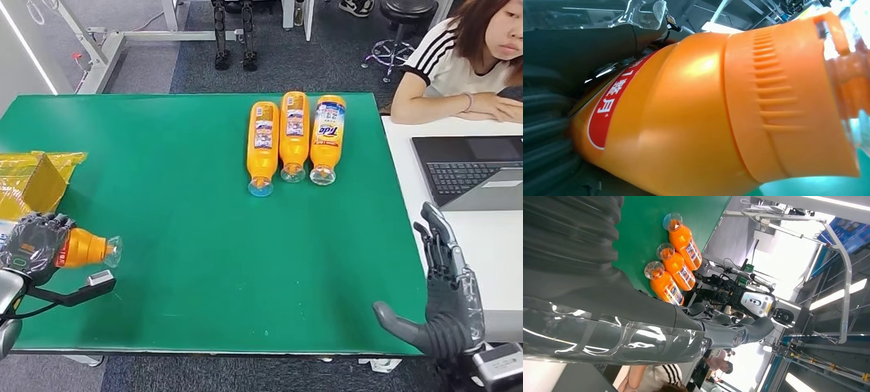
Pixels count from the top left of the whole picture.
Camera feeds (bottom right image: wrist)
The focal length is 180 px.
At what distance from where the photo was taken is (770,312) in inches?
71.06

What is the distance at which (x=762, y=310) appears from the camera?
5.816 feet

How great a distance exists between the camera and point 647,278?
2.045 feet

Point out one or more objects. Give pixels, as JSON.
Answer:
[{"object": "green table", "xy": [646, 228]}]
